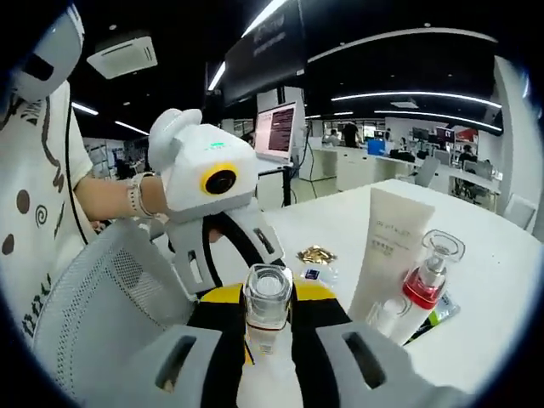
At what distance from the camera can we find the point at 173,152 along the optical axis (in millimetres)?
110

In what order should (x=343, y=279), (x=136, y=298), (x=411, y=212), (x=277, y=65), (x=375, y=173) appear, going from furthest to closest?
(x=375, y=173)
(x=277, y=65)
(x=343, y=279)
(x=136, y=298)
(x=411, y=212)

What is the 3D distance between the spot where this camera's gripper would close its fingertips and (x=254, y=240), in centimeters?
4.3

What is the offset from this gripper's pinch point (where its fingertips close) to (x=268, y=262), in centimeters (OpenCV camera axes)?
(-1.2, -0.6, 1.9)

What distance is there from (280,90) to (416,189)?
85.6 centimetres

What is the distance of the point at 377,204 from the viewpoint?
0.433 feet

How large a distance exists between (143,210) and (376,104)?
574.4 cm

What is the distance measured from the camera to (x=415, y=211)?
0.102 m

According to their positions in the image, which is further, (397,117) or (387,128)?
(387,128)

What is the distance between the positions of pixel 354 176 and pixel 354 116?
3.027 metres

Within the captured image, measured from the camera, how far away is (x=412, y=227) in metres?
0.105

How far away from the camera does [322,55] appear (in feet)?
7.652

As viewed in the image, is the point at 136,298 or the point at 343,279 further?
the point at 343,279

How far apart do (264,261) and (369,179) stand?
263.8cm

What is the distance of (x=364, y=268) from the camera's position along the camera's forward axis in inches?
5.85

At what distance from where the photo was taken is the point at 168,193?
11.4 centimetres

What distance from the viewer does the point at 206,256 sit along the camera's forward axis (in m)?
0.131

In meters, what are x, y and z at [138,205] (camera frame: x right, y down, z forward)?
(-0.159, 0.001, 0.178)

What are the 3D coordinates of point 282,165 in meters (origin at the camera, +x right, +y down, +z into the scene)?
(0.047, -0.139, 0.630)

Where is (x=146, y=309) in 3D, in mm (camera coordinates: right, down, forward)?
(-174, 150, 177)

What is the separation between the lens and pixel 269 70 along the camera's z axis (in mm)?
509

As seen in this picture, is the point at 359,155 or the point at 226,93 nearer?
the point at 226,93

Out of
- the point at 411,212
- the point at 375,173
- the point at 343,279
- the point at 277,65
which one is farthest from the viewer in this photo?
the point at 375,173

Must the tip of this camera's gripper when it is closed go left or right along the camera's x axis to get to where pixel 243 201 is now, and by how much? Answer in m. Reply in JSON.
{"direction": "left", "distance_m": 0.034}

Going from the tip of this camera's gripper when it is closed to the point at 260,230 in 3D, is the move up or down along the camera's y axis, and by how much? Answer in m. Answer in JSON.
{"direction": "up", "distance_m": 0.031}

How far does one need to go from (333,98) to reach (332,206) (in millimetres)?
4912

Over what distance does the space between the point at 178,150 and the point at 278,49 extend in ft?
1.974
